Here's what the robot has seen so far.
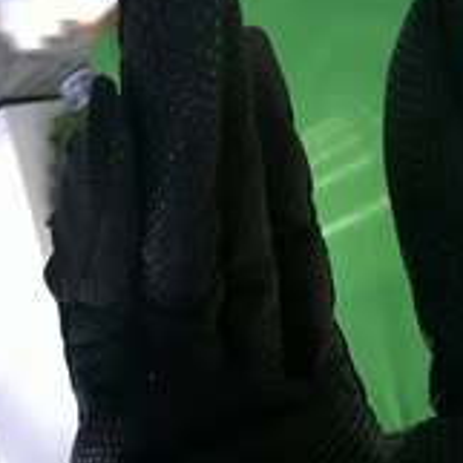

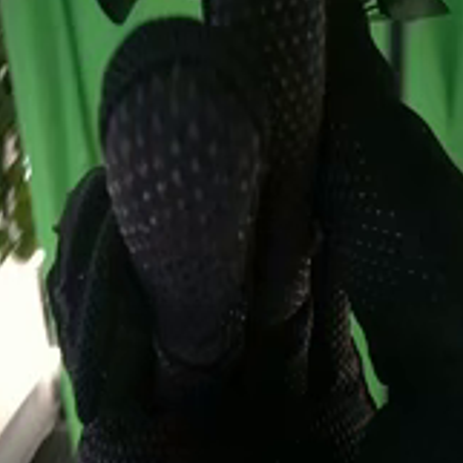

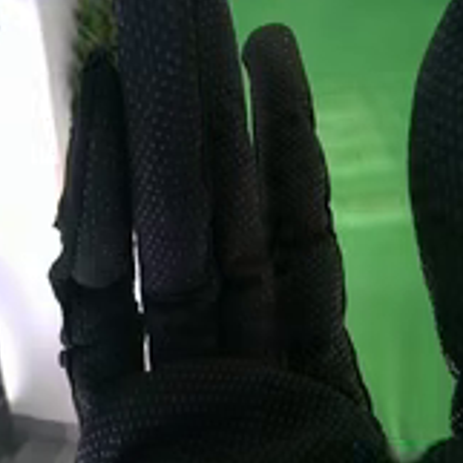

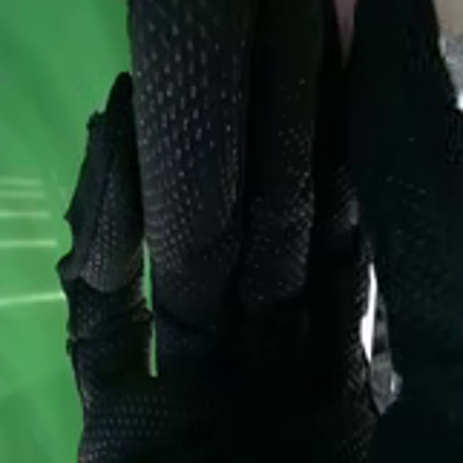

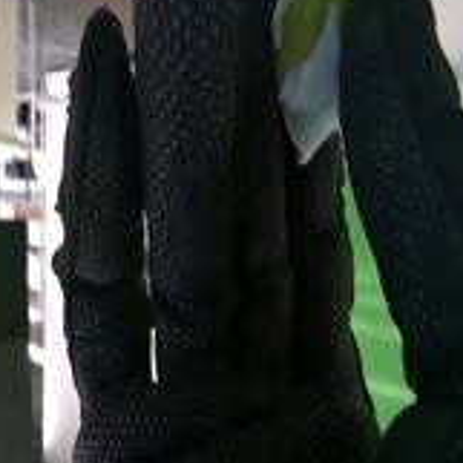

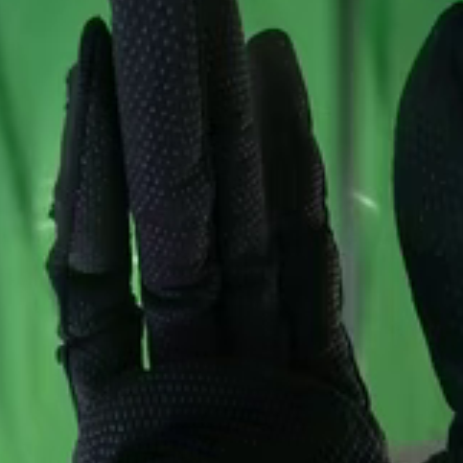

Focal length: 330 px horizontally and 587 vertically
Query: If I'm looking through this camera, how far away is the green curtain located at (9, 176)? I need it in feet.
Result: Around 3.6 ft
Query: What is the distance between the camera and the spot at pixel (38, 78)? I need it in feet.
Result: Around 3.5 ft
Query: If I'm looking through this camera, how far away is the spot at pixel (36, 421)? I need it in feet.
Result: Around 4.0 ft
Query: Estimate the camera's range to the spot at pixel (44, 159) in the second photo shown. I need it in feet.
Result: Around 4.1 ft
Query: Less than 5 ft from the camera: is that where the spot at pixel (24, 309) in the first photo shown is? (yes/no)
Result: No
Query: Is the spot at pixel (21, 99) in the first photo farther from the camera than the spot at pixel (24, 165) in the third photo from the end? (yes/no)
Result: Yes
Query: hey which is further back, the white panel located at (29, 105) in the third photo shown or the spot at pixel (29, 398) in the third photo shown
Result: The spot at pixel (29, 398) in the third photo shown
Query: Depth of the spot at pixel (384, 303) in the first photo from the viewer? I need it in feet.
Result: Around 4.2 ft
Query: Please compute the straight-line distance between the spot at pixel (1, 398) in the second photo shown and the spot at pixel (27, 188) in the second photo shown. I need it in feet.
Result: Around 3.6 ft
